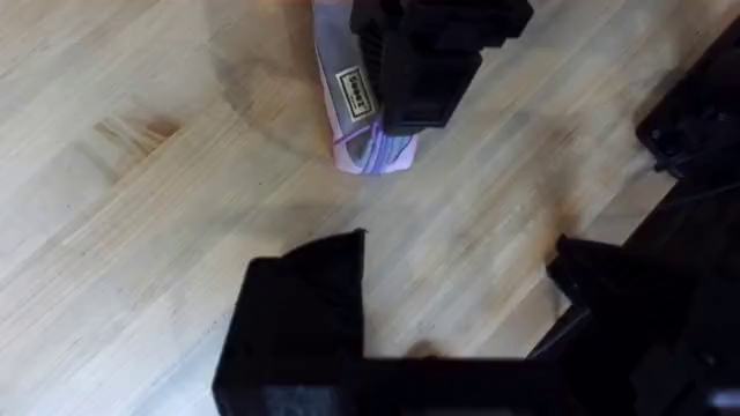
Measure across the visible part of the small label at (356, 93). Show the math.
True span ≈ 3.9 cm
Edge pixels: (347, 69), (365, 117)
Span in the image = √((365 - 347)² + (117 - 69)²) = 51 px
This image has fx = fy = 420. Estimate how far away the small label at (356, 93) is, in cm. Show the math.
Depth = focal length × true span / span in the image = 420 × 3.9 / 51 = 32.1 cm
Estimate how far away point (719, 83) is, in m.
0.397
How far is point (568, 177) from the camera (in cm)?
40.9
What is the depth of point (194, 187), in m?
0.352
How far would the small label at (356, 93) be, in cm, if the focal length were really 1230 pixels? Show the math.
Depth = focal length × true span / span in the image = 1230 × 3.9 / 51 = 94.1 cm
